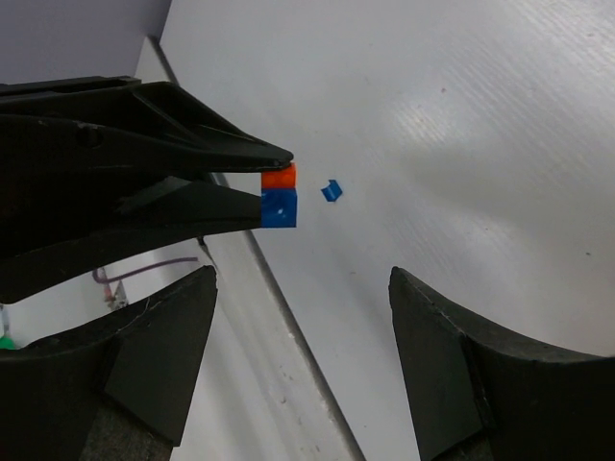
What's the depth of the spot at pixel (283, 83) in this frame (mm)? Approx. 420 mm
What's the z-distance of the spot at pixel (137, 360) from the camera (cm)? Approx. 8 cm
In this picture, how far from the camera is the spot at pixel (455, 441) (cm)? Approx. 8 cm
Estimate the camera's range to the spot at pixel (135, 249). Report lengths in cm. Approx. 17 cm
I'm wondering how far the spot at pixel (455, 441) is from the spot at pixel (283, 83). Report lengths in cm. Approx. 41 cm
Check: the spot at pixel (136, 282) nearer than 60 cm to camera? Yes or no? No
